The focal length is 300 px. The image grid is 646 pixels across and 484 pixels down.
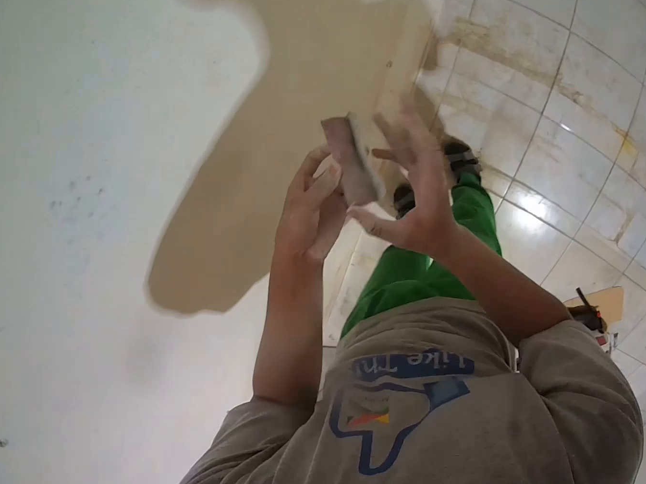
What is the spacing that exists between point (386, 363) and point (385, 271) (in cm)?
44.7

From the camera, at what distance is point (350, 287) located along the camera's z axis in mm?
1600

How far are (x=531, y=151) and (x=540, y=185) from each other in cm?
14.9

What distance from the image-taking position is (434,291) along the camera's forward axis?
0.526m

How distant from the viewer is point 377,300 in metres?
0.595

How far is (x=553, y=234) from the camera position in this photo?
98.0 centimetres

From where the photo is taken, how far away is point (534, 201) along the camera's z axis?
97.7 cm

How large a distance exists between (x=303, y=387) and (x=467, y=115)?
105.0 cm

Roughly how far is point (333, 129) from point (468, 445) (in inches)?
12.89

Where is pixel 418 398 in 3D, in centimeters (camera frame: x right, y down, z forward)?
(10.4, 17.6, 28.5)

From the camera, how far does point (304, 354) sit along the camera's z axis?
0.380 metres

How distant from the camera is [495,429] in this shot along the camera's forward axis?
173mm

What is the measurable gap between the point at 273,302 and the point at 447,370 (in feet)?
0.775

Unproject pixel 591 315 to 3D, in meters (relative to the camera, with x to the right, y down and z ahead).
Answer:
(1.376, 0.396, 1.014)

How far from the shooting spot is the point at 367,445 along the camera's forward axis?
0.219 metres

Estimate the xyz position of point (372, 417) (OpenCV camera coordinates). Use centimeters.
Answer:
(4.7, 17.8, 25.7)

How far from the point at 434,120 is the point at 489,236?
0.568 meters

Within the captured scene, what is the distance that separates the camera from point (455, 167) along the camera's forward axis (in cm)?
104.6
